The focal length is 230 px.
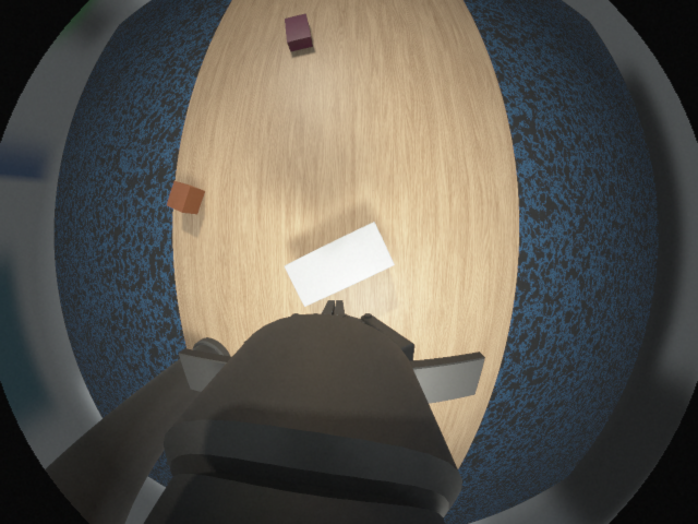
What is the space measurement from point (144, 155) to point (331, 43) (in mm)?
1827

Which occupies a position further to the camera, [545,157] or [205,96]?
[545,157]

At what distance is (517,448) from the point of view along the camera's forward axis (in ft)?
4.363

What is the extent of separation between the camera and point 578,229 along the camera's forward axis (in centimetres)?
110.1

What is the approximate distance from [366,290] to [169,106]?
2047mm

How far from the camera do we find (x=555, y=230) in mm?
1115

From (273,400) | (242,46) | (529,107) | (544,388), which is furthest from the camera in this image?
(544,388)

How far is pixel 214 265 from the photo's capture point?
0.355 m

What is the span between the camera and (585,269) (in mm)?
1129

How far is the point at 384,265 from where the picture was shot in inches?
10.77

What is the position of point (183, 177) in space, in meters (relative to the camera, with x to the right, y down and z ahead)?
(-0.318, -0.163, 0.340)

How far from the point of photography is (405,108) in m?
0.317

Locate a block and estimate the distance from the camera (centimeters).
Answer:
(339, 264), 27.5 centimeters

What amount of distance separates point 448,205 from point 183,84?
82.55 inches

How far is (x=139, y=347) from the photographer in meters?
1.324

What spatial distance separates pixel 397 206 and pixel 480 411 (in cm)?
46.7

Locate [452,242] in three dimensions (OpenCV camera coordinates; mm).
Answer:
(164, -30, 339)

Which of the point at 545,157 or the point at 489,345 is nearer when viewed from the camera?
the point at 489,345
